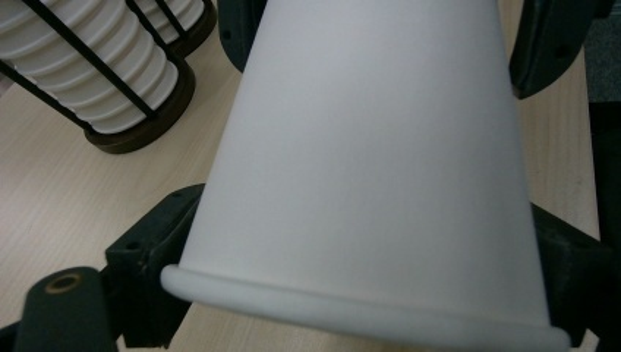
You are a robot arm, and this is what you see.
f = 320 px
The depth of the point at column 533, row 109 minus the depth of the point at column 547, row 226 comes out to 9.9 centimeters.
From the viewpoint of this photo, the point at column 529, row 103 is 17.1 centimeters away.
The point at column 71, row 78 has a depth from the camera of 20.9 centimeters.
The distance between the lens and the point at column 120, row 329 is 6.8 centimeters.
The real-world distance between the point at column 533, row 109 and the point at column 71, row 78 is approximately 28.3 centimeters.
